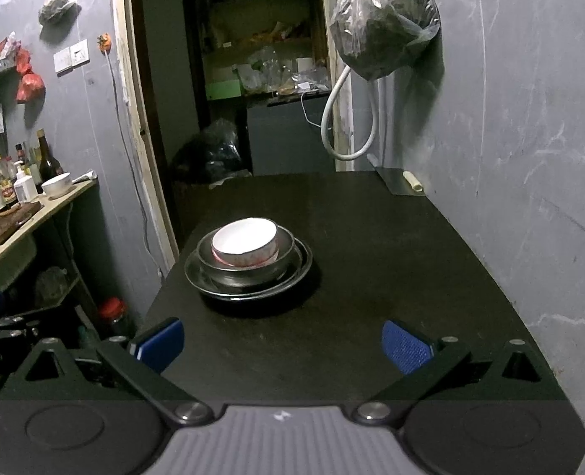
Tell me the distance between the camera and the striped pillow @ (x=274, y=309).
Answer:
Not visible
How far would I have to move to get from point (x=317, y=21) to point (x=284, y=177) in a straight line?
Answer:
Around 1.678 m
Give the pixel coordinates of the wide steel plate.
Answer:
(x=204, y=277)
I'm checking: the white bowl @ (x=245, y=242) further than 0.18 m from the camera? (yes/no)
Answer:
Yes
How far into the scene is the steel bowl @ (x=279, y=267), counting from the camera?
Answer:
Around 0.376 m
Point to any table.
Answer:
(x=405, y=248)
